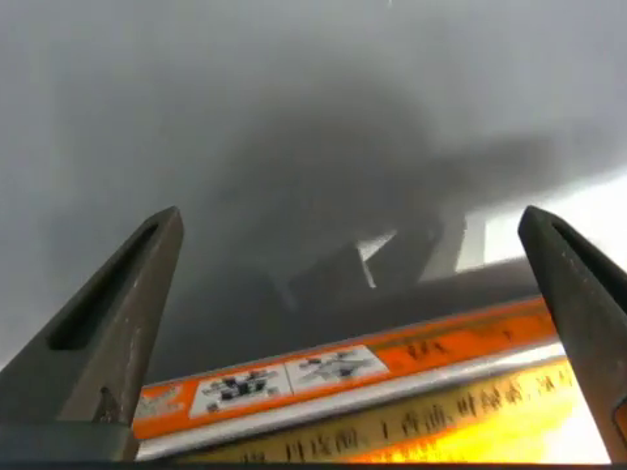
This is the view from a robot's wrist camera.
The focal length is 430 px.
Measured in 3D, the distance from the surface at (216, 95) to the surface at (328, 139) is 4.1 cm.
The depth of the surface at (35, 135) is 14.0 cm.
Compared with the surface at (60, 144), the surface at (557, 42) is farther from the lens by 2.5 cm.
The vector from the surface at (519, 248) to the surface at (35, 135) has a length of 17.1 cm.
